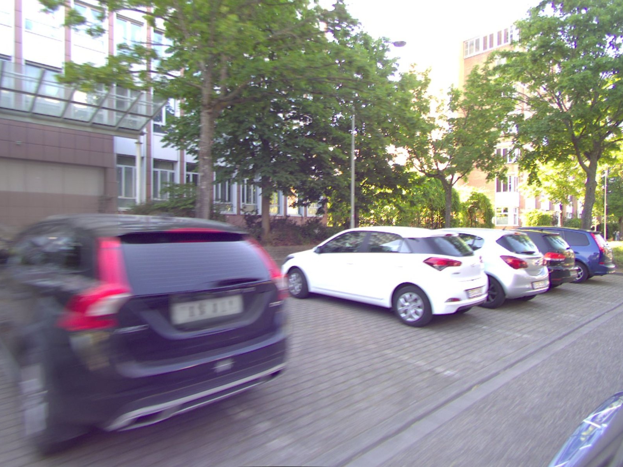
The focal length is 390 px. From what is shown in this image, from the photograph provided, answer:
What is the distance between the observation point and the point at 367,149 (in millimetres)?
18792

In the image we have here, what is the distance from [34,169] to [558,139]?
23.4 meters

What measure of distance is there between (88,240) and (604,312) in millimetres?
8691

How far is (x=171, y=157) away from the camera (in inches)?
814

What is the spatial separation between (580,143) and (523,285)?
465 inches

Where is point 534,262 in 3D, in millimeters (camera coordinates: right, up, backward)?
(4147, -515, -7541)

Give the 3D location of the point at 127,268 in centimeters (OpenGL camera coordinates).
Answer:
(-111, -20, -226)

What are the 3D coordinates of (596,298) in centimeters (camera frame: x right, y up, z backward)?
(623, -138, -894)

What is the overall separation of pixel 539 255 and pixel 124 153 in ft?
60.6

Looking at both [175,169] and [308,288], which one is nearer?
[308,288]

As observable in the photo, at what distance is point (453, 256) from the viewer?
596cm

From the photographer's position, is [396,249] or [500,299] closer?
[396,249]

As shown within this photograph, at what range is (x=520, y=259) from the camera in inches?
295

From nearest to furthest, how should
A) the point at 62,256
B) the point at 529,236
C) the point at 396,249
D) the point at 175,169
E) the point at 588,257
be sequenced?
the point at 62,256 → the point at 396,249 → the point at 529,236 → the point at 588,257 → the point at 175,169

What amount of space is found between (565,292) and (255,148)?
10218 millimetres

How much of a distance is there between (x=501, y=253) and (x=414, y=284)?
8.34 feet

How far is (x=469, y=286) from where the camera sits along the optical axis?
5954 mm

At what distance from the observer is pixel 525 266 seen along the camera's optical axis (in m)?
7.45

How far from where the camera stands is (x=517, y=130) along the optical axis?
53.8 feet

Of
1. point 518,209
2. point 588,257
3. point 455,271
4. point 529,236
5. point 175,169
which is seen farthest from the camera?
point 518,209

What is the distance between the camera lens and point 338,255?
7.13m

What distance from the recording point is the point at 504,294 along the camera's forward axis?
296 inches

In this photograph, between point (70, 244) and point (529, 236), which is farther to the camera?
point (529, 236)
